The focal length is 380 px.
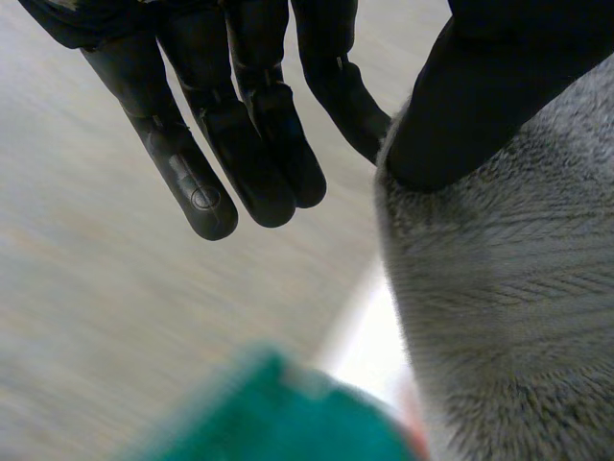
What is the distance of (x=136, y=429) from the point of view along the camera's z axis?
1.723 feet

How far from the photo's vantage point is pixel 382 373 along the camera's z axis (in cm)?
49.5

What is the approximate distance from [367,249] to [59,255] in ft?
1.453

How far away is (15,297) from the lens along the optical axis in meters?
0.496

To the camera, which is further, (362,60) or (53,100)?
(362,60)

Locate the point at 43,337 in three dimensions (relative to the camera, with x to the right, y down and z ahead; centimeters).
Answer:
(-35.6, 14.0, 50.2)

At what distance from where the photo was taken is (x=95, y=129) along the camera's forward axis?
0.519 m

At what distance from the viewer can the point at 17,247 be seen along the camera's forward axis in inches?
19.58

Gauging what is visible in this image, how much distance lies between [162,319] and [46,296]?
6.05 inches

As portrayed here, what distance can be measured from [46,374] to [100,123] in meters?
0.349

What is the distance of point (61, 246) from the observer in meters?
0.508

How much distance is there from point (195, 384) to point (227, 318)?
105 millimetres

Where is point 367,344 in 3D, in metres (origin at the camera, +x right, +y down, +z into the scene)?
(0.093, 0.171, 0.582)

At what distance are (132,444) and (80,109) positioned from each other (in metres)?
0.471

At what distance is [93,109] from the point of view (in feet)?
1.703

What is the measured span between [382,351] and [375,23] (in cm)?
51.2

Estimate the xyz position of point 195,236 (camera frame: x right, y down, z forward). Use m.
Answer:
(-0.163, 0.004, 0.545)

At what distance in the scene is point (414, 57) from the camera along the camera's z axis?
621 mm

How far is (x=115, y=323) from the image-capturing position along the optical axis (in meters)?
0.521
